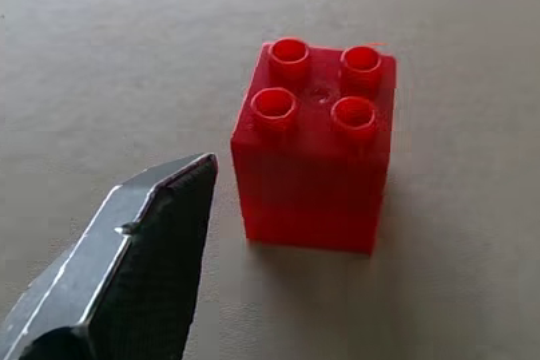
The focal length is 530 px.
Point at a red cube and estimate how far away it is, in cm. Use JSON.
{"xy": [313, 130], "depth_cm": 10.4}
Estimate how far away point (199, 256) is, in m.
0.090
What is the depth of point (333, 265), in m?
0.121
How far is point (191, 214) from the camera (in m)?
0.086
